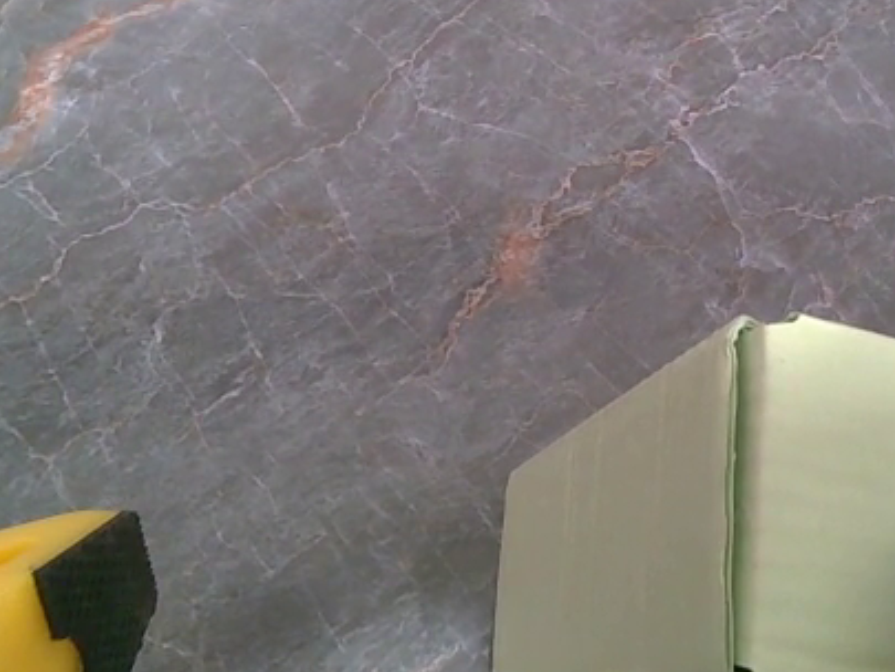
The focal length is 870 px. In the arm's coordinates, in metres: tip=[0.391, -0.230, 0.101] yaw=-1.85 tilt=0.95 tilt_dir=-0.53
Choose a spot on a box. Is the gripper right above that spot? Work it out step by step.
Box: pixel (845, 553)
Spot straight below the gripper: (414, 603)
Error right in the image ≈ 0.029 m
Error up in the image ≈ 0.000 m
Image right, in the arm's axes = (cos(yaw), sin(yaw)) = (cos(-1.85), sin(-1.85)) = (-0.276, -0.961)
Image up, in the arm's axes = (-sin(yaw), cos(yaw)) = (0.961, -0.276)
Move = error right × image right + error up × image up = 0.029 × (-0.276, -0.961) + 0.000 × (0.961, -0.276) = (-0.008, -0.028) m
New position = tip + move = (0.391, -0.230) + (-0.008, -0.028) = (0.383, -0.258) m
Distance to move = √((-0.008)² + (-0.028)²) = 0.029 m
Lined up (within 0.02 m)? 0.029 ≥ 0.02, so no
